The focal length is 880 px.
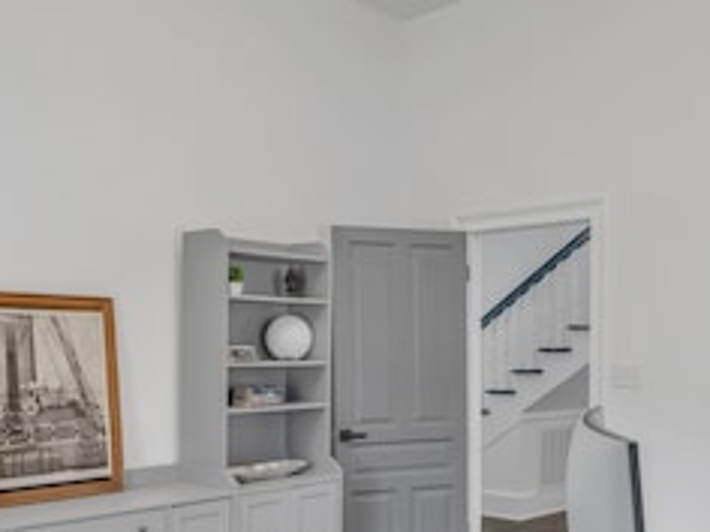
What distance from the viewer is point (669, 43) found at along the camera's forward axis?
467cm

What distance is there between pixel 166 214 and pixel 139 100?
1.83ft

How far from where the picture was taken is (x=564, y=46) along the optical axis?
16.8ft

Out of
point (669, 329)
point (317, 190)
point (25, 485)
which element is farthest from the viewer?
point (317, 190)

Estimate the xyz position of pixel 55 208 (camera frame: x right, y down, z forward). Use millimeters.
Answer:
(-1352, -234, 4154)

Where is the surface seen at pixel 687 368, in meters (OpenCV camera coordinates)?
(1.69, 0.53, 4.39)

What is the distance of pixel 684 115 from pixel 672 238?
0.62 meters

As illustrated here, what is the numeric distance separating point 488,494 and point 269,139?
3711 millimetres

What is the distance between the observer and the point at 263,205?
509 centimetres

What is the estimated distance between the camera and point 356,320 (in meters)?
5.12

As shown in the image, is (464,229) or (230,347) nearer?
(230,347)

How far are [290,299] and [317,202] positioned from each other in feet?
2.88

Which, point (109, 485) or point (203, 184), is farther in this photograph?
point (203, 184)

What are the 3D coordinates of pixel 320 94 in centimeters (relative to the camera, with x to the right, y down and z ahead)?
(-19, -98, 548)

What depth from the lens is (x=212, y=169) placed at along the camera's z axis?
4842 mm

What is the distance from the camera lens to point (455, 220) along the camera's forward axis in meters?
5.54

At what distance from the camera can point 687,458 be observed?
4327mm

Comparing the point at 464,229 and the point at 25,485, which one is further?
the point at 464,229

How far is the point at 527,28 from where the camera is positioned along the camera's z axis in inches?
209

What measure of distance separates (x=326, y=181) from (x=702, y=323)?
7.66 ft

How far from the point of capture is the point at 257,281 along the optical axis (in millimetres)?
4983

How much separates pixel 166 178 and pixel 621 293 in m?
2.44

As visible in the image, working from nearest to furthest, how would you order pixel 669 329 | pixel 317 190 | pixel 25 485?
pixel 25 485
pixel 669 329
pixel 317 190
